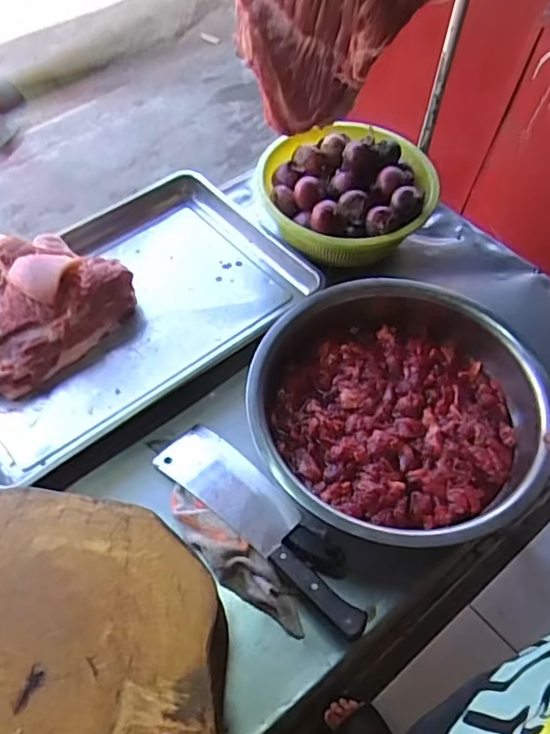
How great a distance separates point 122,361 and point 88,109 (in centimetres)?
164.6

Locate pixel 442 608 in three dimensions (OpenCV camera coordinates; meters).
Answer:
(0.399, 0.574, 1.312)

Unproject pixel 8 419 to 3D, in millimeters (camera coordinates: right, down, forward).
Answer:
(-388, 77, 826)

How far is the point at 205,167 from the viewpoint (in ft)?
7.88

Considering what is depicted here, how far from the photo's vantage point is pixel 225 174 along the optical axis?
2307 millimetres

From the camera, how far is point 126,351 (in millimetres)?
906

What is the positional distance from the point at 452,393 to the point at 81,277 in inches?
22.21

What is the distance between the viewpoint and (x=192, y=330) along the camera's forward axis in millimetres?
924

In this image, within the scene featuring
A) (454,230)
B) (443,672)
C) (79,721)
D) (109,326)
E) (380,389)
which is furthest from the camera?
(443,672)

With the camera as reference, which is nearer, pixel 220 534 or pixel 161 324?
pixel 220 534

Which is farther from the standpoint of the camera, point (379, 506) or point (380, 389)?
point (380, 389)

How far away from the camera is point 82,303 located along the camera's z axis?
0.87 meters

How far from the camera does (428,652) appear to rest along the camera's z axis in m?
1.25

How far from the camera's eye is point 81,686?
1.770 ft

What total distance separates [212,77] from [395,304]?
2.25 meters

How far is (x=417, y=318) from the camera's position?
848 millimetres

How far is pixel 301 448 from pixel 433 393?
20.3 centimetres

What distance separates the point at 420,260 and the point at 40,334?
63.9cm

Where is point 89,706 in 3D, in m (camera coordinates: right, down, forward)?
(-0.183, 0.333, 0.528)

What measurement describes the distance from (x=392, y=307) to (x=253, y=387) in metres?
0.25

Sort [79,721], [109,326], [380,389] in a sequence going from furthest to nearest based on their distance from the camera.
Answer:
[109,326] → [380,389] → [79,721]

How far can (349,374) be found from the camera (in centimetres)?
79.9

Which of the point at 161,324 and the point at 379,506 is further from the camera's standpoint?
the point at 161,324
